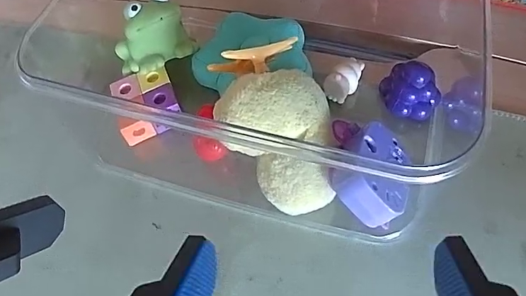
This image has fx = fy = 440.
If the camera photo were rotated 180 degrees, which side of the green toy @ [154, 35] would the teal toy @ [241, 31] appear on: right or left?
left

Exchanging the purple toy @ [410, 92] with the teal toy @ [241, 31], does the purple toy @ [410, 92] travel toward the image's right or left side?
left

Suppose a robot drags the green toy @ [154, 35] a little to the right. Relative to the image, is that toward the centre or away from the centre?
toward the centre

